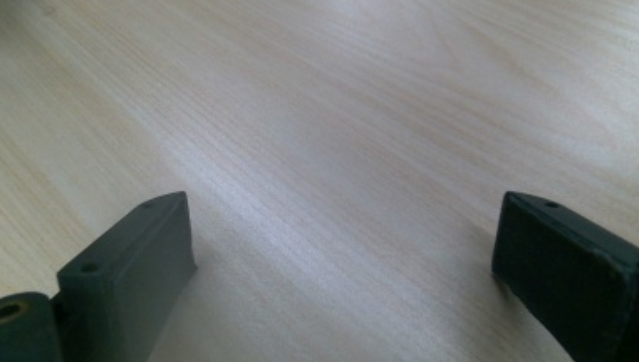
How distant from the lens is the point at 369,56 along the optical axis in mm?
141

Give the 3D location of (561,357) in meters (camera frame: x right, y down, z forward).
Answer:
(0.060, 0.044, 0.090)

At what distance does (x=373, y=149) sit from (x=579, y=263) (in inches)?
2.58

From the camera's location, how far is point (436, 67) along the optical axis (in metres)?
0.138

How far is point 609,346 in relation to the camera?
63mm

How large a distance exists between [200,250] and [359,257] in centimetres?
4.5

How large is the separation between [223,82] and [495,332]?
0.384 ft

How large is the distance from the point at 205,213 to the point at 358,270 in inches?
1.88

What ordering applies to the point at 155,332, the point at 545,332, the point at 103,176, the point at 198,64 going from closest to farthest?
the point at 155,332, the point at 545,332, the point at 103,176, the point at 198,64

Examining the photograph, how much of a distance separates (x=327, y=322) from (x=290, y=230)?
0.028 metres

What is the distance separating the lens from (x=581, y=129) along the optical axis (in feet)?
0.409

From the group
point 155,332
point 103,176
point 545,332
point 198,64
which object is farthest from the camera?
point 198,64

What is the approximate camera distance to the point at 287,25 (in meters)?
0.149

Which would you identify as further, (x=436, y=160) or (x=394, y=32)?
(x=394, y=32)

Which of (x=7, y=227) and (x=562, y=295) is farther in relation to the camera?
(x=7, y=227)

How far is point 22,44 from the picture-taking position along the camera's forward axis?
14.3 centimetres

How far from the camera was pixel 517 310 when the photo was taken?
0.314ft

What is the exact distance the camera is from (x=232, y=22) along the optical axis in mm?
150

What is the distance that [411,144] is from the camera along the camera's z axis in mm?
121

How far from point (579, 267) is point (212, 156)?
0.327 ft

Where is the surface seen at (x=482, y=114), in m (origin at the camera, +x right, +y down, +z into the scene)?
(0.056, -0.023, 0.128)

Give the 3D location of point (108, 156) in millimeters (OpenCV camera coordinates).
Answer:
(-69, -8, 117)
